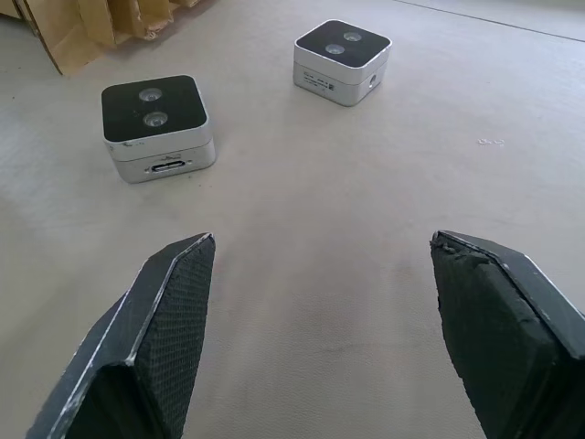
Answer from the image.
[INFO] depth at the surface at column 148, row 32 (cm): 20.3
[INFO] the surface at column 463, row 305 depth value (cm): 7.9
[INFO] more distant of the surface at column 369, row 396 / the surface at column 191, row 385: surface at column 369, row 396
